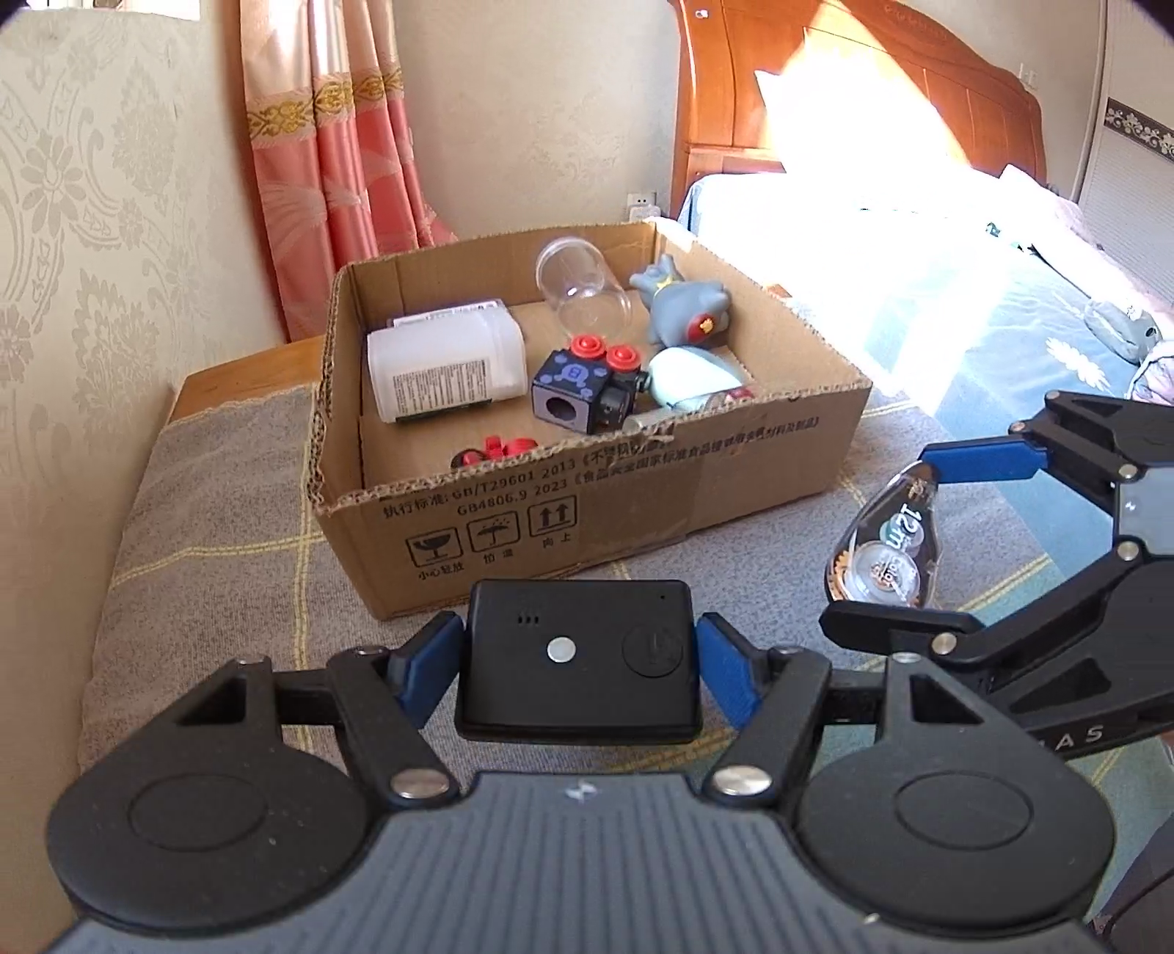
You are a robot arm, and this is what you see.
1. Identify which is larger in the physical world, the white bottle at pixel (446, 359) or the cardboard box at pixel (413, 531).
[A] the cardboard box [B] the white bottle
[A]
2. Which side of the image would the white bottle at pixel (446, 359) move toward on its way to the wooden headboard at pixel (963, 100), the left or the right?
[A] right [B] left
[A]
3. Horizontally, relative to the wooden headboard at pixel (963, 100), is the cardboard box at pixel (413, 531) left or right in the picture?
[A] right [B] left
[B]
